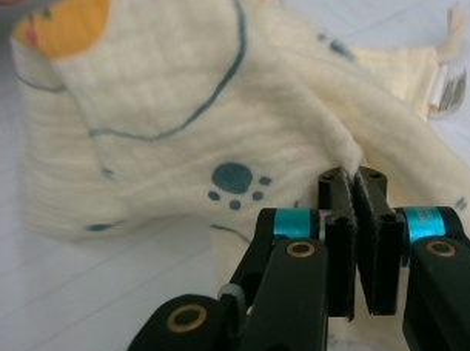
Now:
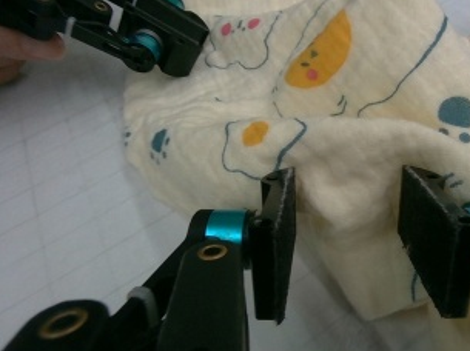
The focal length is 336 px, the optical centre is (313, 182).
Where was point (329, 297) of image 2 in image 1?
hidden
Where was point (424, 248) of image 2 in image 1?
on the gripper
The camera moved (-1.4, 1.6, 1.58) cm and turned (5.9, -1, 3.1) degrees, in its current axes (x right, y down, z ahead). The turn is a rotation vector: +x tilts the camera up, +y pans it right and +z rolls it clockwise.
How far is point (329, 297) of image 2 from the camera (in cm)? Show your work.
In image 1: hidden, so can't triangulate
Depth ≈ 12.0 cm
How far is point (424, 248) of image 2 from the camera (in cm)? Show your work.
In image 1: it moves with the camera, so can't triangulate
Depth ≈ 8.1 cm
